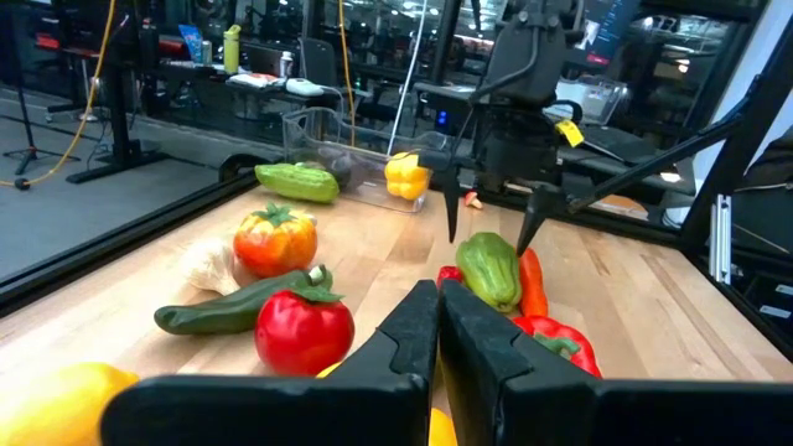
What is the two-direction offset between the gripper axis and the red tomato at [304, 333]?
Left: 7.7 centimetres / down: 10.9 centimetres.
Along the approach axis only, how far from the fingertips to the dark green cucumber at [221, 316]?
About 17.6 centimetres.
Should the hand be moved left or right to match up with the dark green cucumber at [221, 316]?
Left.
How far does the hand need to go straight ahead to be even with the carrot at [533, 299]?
About 27.3 centimetres.
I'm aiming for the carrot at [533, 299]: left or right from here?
Right.
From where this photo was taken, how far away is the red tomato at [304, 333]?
About 27.8 centimetres.
